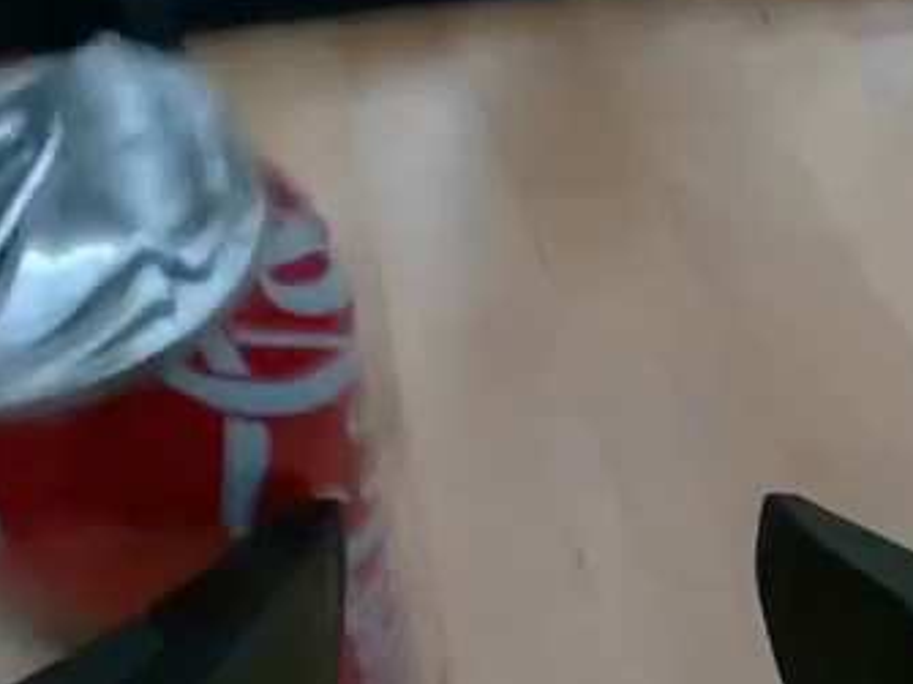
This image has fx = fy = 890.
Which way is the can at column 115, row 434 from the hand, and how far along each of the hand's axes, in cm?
Left: 4.8cm / up: 1.9cm / back: 0.9cm.
